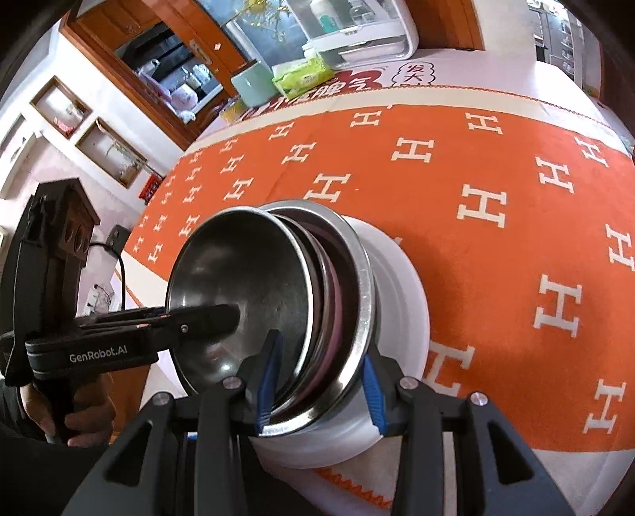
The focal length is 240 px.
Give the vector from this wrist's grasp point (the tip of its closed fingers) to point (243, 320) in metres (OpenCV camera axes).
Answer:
(-0.050, -0.006, 0.020)

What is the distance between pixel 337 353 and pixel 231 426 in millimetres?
59

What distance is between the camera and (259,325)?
144 mm

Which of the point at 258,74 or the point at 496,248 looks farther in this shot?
the point at 258,74

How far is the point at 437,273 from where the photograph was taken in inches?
6.81

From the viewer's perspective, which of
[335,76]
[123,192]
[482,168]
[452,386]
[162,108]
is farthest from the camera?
[123,192]

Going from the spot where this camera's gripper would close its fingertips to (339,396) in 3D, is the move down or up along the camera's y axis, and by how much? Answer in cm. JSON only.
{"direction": "down", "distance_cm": 1.9}

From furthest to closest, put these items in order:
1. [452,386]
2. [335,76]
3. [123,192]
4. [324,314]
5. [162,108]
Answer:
[123,192] > [162,108] > [335,76] > [452,386] > [324,314]

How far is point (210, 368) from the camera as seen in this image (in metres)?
0.137

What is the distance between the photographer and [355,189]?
0.814 ft

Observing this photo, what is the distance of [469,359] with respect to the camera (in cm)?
13.6

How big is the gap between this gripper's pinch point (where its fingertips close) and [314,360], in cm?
3.2

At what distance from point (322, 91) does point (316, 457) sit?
0.608 meters

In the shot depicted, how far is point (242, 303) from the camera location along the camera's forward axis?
0.151 metres

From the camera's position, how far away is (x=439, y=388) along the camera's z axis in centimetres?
13.7

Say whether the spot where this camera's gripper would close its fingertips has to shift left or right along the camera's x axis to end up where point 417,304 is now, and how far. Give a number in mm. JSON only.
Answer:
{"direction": "right", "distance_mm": 65}

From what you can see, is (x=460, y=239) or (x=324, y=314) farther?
(x=460, y=239)

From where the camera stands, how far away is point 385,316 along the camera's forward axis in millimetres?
160

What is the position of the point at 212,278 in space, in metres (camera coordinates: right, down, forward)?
(-0.071, 0.003, 0.151)

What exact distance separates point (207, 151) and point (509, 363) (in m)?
0.725

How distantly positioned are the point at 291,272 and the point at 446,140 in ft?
0.797

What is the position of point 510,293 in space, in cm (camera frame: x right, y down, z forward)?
(14.3, 1.5, 13.9)

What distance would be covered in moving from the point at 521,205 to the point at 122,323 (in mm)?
313

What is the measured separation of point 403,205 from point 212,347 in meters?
0.200

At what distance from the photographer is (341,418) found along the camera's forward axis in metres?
0.142

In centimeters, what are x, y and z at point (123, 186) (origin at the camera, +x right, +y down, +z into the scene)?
(-144.7, -64.3, 127.5)
